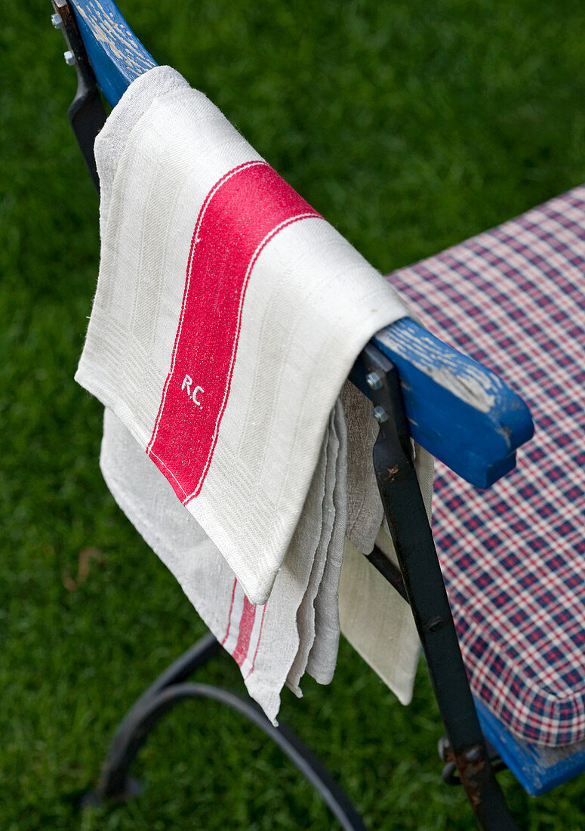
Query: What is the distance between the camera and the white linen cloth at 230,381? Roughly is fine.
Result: 0.87 m
